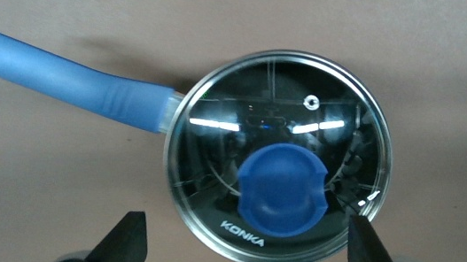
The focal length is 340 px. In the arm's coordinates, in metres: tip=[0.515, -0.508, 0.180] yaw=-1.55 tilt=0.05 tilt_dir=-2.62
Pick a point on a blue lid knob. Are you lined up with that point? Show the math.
Blue lid knob: at (283, 203)
Where the gripper would land: (251, 193)
Offset right in the picture ≈ 0.021 m
Offset up in the picture ≈ -0.008 m
Picture right, in the arm's axes = (cos(yaw), sin(yaw)) = (cos(-1.55), sin(-1.55)) = (0.021, -1.000)
Picture up, in the arm's axes = (-sin(yaw), cos(yaw)) = (1.000, 0.021)
Move = offset right × picture right + offset up × picture up = 0.021 × (0.021, -1.000) + (-0.008) × (1.000, 0.021) = (-0.008, -0.021) m
New position = tip + move = (0.515, -0.508) + (-0.008, -0.021) = (0.507, -0.529) m
Distance to move = √((-0.008)² + (-0.021)²) = 0.022 m
Lined up (within 0.02 m)? 0.022 ≥ 0.02, so no
